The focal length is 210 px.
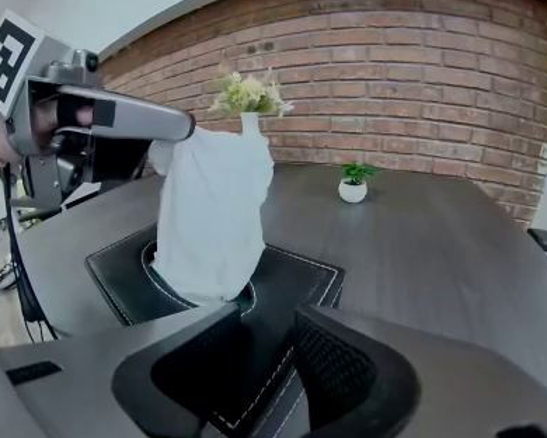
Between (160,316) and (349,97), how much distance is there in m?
0.753

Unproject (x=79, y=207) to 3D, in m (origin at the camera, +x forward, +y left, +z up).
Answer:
(0.536, 0.622, 0.027)

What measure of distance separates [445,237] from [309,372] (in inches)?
14.47

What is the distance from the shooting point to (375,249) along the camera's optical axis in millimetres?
316

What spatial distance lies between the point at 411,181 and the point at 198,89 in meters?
0.908

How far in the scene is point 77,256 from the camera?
0.321m

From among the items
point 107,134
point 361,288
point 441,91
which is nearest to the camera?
point 107,134

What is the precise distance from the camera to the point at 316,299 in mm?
136

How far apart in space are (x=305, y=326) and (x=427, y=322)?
0.631 ft

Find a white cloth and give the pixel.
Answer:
(211, 205)

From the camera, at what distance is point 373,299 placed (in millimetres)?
234

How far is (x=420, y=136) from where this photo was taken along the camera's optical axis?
58.4cm

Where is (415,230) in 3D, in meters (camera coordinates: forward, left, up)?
(0.347, -0.260, -0.025)

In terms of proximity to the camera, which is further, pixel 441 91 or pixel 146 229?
pixel 441 91

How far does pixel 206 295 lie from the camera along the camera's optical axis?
144 mm

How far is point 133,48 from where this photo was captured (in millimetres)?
805

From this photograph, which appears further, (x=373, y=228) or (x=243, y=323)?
(x=373, y=228)

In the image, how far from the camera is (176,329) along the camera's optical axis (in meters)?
0.077
